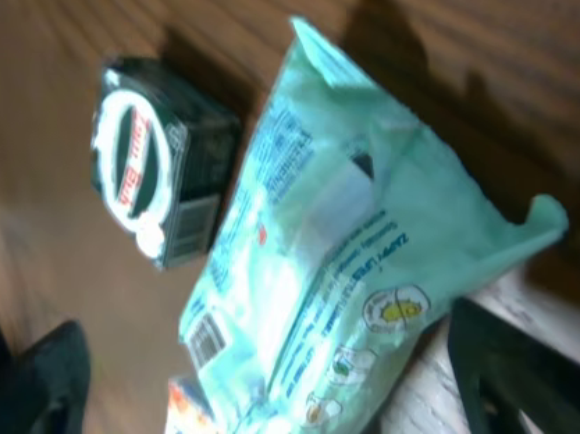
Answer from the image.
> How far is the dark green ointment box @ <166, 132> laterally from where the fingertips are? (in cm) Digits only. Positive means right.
-3.0
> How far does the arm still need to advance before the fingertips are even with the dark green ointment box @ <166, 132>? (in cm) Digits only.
7.6
